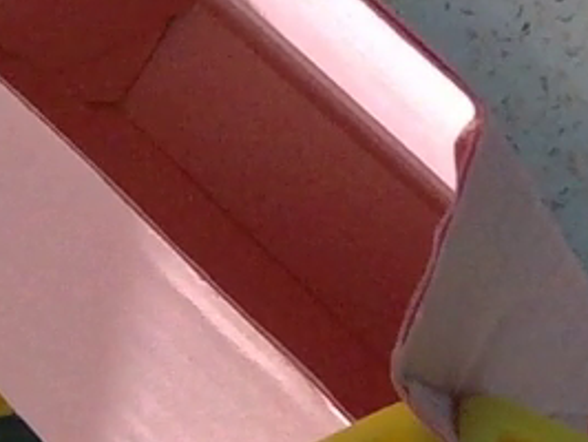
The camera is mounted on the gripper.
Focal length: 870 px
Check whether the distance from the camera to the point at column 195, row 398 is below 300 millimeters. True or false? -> true
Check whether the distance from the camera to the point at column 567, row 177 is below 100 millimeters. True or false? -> false
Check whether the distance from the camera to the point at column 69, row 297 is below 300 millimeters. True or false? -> true
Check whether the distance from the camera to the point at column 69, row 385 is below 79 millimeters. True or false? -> false
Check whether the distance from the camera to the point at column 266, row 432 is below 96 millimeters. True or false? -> false
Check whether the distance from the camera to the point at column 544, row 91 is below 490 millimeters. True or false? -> true
